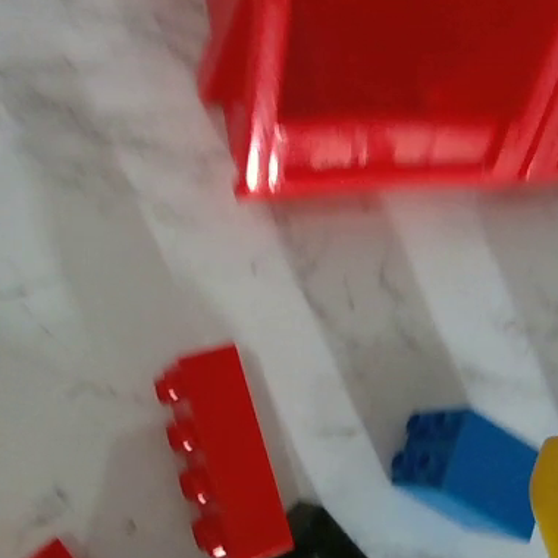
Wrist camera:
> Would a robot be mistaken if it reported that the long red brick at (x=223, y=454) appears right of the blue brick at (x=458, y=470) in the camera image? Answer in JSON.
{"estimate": "yes"}
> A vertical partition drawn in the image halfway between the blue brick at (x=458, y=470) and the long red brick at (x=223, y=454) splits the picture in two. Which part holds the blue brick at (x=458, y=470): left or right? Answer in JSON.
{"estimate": "right"}
